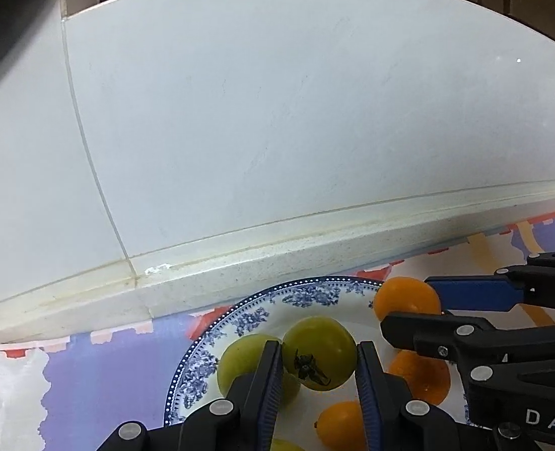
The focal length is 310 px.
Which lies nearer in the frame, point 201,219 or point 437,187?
point 201,219

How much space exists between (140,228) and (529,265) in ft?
0.815

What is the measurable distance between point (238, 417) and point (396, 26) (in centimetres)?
23.8

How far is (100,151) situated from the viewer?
0.583 ft

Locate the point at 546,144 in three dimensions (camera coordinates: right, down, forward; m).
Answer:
(0.315, -0.115, 0.259)

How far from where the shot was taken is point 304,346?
10.4cm

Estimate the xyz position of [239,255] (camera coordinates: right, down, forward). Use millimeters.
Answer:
(-30, 23, 238)

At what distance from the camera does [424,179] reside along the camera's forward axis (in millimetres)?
252

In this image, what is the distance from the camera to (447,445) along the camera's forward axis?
49mm

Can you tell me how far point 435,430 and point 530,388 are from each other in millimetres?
29

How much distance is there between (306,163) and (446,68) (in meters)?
0.139

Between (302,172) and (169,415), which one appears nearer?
(169,415)

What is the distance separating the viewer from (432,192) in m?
0.261

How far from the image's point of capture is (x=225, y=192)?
218 mm

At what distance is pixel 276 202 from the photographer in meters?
0.232

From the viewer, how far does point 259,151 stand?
0.208 meters

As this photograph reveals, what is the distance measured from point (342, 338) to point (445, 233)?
0.715 ft

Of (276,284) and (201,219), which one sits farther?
(276,284)

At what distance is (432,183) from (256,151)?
6.38 inches

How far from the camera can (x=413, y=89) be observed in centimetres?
20.4

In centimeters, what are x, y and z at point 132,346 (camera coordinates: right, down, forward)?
(-12.0, 9.1, 21.6)

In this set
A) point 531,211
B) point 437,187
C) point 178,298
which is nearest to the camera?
point 178,298

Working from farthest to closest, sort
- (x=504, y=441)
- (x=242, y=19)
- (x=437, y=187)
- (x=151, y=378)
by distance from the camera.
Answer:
(x=437, y=187), (x=151, y=378), (x=242, y=19), (x=504, y=441)
